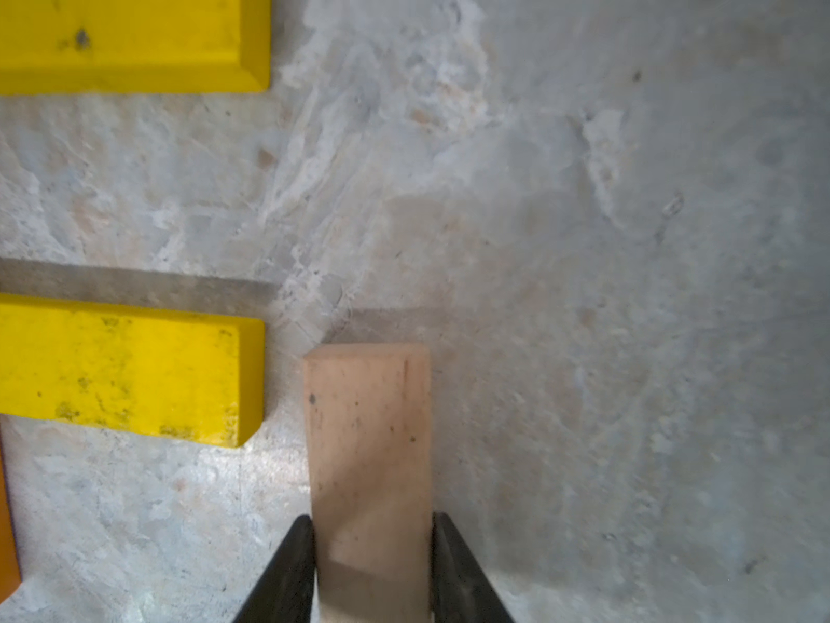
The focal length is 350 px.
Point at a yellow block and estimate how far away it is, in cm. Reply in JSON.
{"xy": [160, 373], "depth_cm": 8.9}
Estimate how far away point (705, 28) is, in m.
0.074
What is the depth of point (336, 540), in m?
0.084
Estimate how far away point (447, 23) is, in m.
0.081
